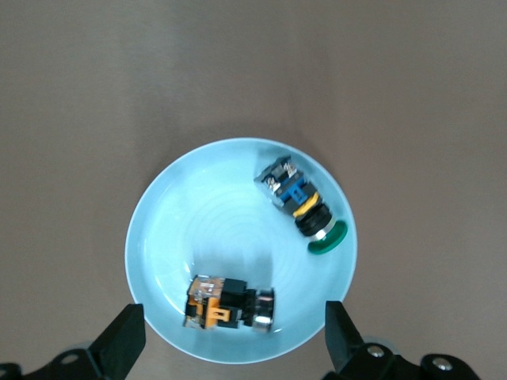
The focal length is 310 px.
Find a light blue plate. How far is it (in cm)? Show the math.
Location: (203, 221)
Opposite edges: (171, 344), (309, 156)
Apparent span = √((309 - 171)² + (344 - 156)²) = 233 px
Physical span ≈ 18.4 cm
Depth = focal length · physical span / apparent span = 310 · 18.4 / 233 = 24.5 cm
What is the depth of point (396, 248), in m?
0.28
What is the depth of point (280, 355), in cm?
26.0
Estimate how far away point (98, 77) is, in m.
0.23
